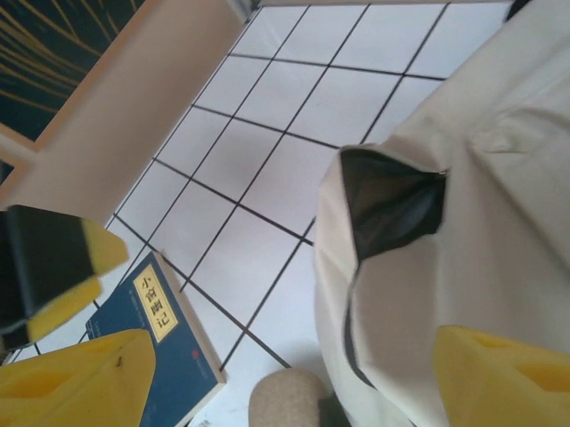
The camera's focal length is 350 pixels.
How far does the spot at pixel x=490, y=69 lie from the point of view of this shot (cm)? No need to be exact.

about 27cm

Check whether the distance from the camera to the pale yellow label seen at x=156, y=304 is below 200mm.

no

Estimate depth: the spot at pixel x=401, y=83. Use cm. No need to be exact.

about 36cm

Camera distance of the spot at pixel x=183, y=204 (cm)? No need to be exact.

about 45cm

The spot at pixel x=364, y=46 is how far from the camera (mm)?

about 407mm

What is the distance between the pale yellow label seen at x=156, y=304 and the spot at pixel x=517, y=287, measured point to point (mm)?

about 330mm

